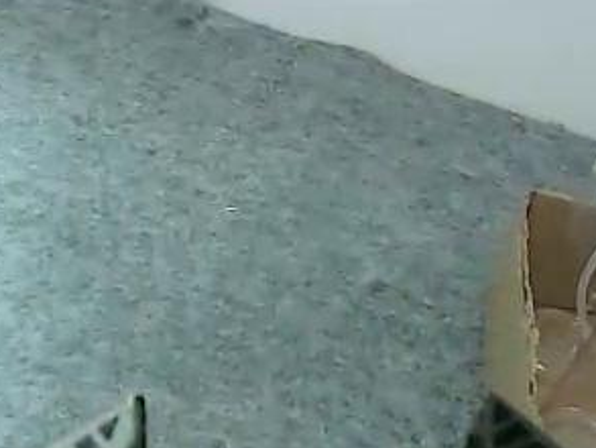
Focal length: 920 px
- What's the depth of the point at <192, 251> in this frame? [cm]
- 37.2 cm
- Given the point at <110, 385> and the point at <277, 29>, return the one farther from the camera.
- the point at <277, 29>
- Hey, which is nearer the camera, the point at <123, 174> or the point at <300, 88>?
- the point at <123, 174>
